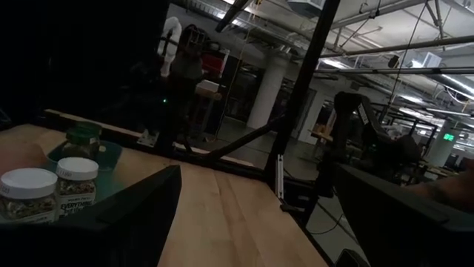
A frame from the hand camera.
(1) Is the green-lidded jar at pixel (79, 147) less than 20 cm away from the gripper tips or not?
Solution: nope
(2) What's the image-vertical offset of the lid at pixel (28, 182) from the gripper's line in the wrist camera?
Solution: down 7.1 cm
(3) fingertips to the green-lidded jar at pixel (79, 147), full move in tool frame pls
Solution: left 28.8 cm; down 10.5 cm; forward 28.5 cm
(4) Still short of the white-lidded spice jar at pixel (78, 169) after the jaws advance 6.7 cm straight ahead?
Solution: yep
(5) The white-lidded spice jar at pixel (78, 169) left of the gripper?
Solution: yep
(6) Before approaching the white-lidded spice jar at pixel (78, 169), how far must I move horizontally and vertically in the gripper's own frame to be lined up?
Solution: left 21.0 cm; down 8.5 cm
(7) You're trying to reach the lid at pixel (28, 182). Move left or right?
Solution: left
